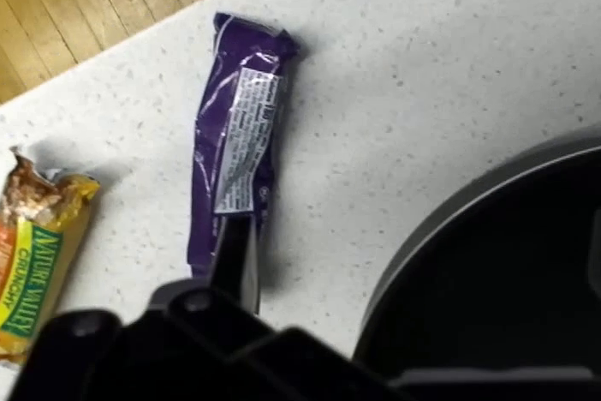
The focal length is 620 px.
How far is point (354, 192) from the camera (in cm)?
32.4
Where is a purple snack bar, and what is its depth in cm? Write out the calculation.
Pixel: (252, 48)
Edges: (194, 143), (271, 157)
Span in pixels = sqrt((271 - 194)^2 + (157 - 143)^2) = 78 px
Actual span ≈ 3.7 cm
Distance = focal length * actual span / span in pixels = 620 * 3.7 / 78 = 29.4 cm
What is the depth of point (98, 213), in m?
0.335
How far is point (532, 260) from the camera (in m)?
0.326
